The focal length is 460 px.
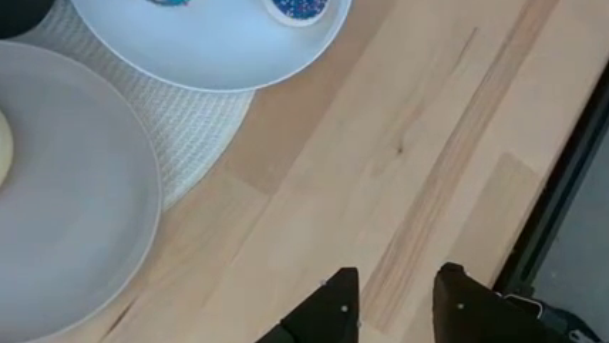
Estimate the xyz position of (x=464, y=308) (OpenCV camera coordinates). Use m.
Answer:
(0.029, 0.025, 0.079)

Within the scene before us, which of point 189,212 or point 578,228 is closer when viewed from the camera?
point 189,212

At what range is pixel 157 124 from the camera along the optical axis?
0.331 metres

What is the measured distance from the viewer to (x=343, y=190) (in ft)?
1.144

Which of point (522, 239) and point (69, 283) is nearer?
point (69, 283)

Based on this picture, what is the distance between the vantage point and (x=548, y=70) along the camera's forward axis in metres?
0.393

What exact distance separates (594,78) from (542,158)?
0.093 metres

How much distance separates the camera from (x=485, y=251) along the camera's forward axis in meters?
0.363

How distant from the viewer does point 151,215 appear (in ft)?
1.012

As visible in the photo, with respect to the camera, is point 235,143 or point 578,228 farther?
point 578,228

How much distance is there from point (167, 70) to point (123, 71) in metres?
0.034

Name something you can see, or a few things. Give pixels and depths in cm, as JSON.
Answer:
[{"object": "pale woven mat", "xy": [201, 118], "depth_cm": 33.6}, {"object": "grey plate", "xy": [66, 218], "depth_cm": 31.2}]

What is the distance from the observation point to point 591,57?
40.3 cm

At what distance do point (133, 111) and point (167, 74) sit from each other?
0.033m

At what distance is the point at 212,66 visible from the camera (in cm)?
33.6

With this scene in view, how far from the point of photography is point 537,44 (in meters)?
0.394

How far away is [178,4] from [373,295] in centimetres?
25.3

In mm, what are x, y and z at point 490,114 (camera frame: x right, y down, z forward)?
(155, -47, 377)
